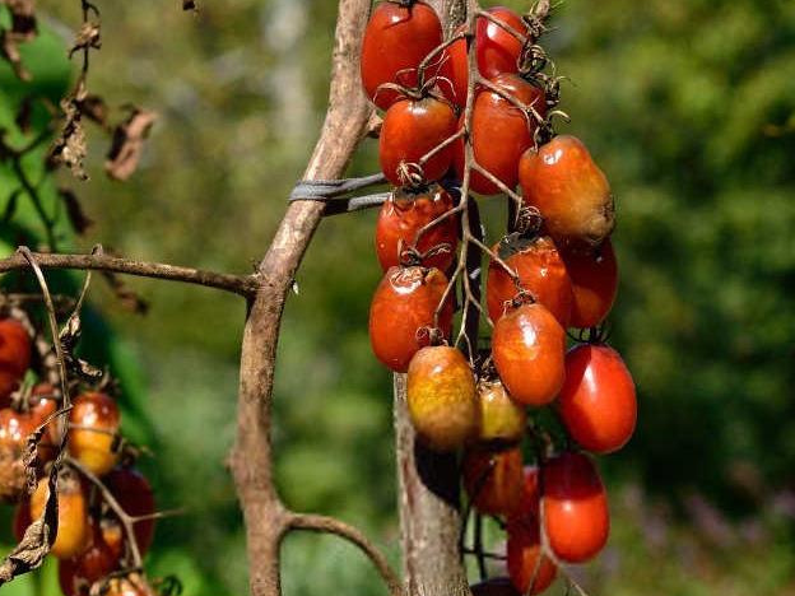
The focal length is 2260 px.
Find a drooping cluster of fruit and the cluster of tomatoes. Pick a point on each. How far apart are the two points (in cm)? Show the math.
Drooping cluster of fruit: pixel (517, 279), depth ≈ 89.4 cm
Cluster of tomatoes: pixel (85, 517), depth ≈ 104.6 cm
Difference in the image plane ≈ 21.4 cm
Depth difference = 104.6 − 89.4 = 15.2 cm
Total distance = √(difference in the image plane² + depth difference²) = √(21.4² + 15.2²) = 26.2 cm
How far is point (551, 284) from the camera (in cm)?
90.6
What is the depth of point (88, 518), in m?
1.053
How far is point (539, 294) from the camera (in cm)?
90.6
